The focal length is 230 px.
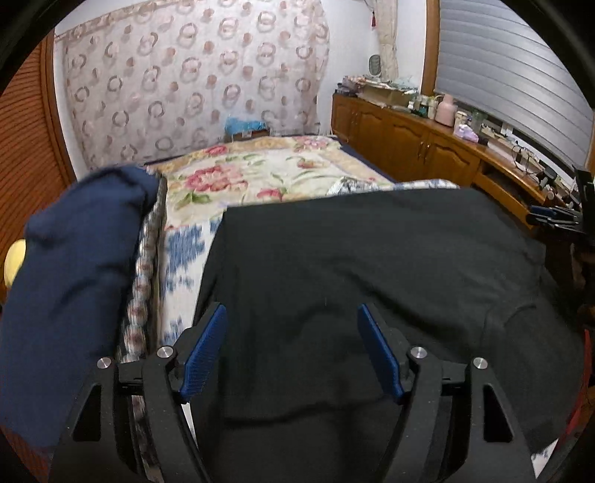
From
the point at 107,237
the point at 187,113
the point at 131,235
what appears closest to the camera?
the point at 107,237

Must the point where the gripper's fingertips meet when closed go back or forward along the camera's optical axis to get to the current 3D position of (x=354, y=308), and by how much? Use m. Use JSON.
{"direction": "forward", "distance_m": 0.040}

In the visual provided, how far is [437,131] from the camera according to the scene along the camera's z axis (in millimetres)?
1023

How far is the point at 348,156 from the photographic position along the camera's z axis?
1.10m

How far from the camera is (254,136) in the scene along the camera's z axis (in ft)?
5.06

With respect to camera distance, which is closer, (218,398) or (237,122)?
(218,398)

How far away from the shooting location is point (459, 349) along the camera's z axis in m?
0.14

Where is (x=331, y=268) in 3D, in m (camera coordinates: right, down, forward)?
(0.033, 0.014, 0.198)

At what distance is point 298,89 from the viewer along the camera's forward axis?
5.271ft

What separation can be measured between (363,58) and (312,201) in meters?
2.27

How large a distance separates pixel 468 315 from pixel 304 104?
6.686 feet

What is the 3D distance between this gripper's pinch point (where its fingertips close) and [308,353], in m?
0.04

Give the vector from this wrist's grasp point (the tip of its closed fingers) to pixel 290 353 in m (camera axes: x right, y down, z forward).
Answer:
(-0.001, 0.033, 0.014)

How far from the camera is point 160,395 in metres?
0.05

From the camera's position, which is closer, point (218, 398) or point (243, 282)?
point (218, 398)

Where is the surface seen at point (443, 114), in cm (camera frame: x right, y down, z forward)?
(102.3, -93.0, 112.6)

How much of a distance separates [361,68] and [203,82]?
4.716 ft

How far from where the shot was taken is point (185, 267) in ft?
0.66

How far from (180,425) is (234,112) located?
6.445ft

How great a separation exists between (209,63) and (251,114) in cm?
57.6

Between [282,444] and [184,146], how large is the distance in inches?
77.45

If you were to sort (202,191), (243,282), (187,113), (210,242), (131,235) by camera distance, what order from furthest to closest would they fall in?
(187,113)
(202,191)
(210,242)
(243,282)
(131,235)

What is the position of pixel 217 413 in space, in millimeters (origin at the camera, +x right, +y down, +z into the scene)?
(-46, 99, 112)

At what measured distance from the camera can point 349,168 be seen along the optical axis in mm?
968

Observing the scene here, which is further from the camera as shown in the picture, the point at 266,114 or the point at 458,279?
the point at 266,114

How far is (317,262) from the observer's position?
20.1 cm

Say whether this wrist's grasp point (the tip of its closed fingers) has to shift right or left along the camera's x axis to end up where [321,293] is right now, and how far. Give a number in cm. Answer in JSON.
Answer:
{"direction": "right", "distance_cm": 2.3}
